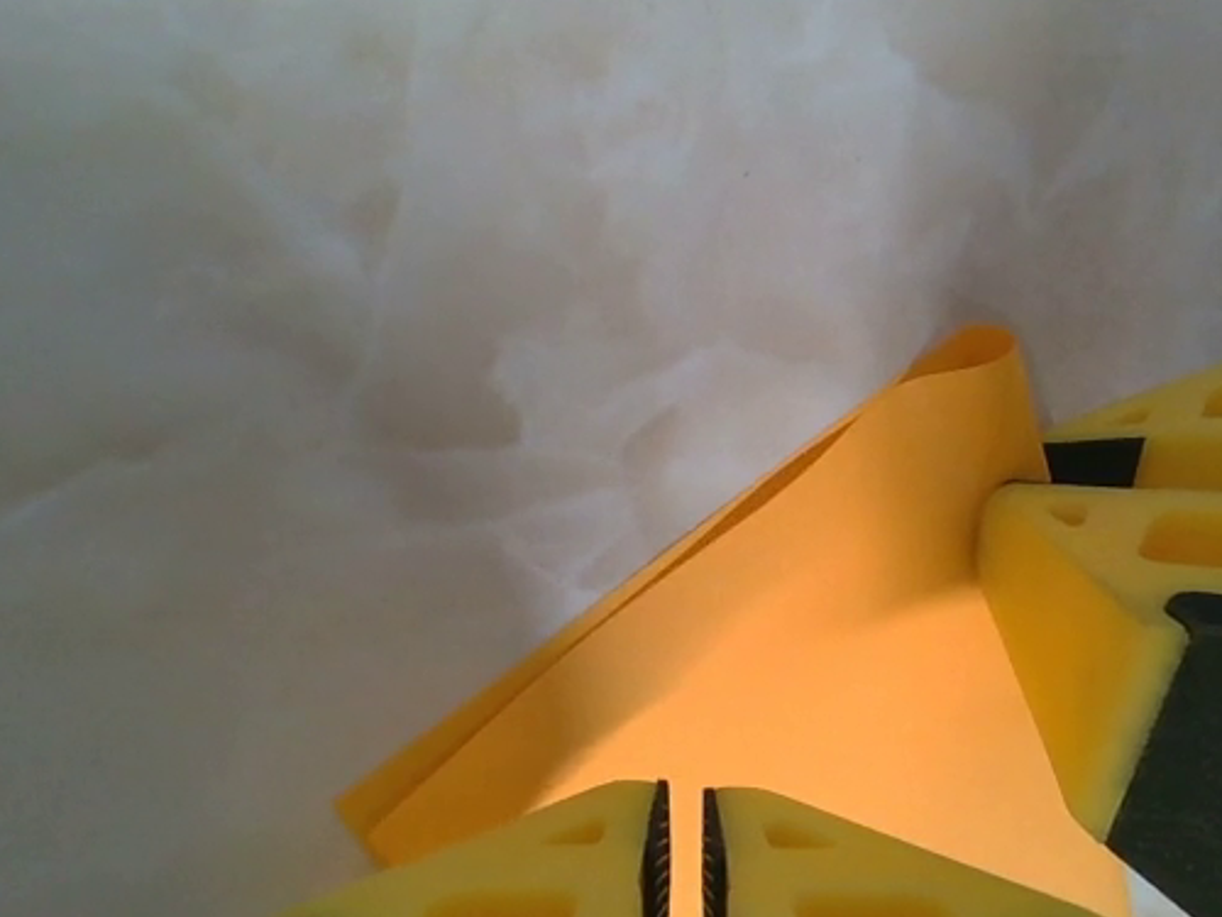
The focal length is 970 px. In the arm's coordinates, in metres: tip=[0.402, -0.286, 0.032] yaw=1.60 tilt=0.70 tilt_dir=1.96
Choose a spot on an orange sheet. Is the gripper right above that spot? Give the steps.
Orange sheet: pixel (807, 654)
Going straight down, the gripper lands at: (607, 770)
Error right in the image ≈ 0.029 m
Error up in the image ≈ 0.006 m
Image right, in the arm's axes = (cos(yaw), sin(yaw)) = (cos(1.60), sin(1.60)) = (-0.029, 1.000)
Image up, in the arm's axes = (-sin(yaw), cos(yaw)) = (-1.000, -0.029)
Move = error right × image right + error up × image up = 0.029 × (-0.029, 1.000) + 0.006 × (-1.000, -0.029) = (-0.007, 0.029) m
Target = tip + move = (0.402, -0.286) + (-0.007, 0.029) = (0.395, -0.257) m
Length of the move = √((-0.007)² + 0.029²) = 0.030 m
Lined up (within 0.02 m)? 0.030 ≥ 0.02, so no
